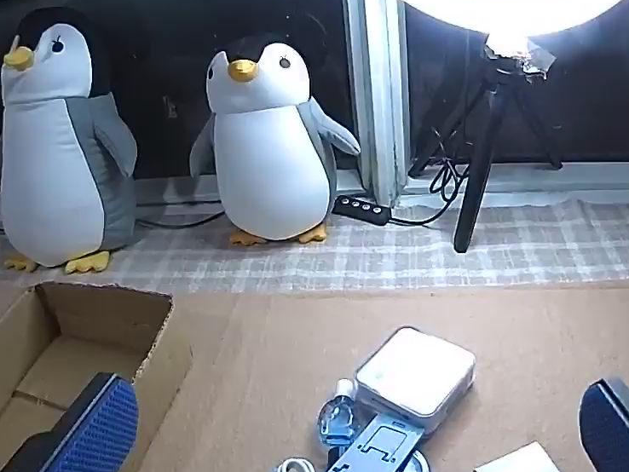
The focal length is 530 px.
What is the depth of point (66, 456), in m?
0.078
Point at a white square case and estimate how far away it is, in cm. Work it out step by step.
Location: (416, 379)
Edges: (367, 359), (460, 398)
Size in pixels = √((460 − 367)² + (398 − 359)²) = 101 px
True size ≈ 7.4 cm
Distance = focal length × true size ÷ size in pixels = 530 × 7.4 ÷ 101 = 38.8 cm
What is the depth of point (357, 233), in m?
0.569
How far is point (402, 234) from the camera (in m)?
0.562
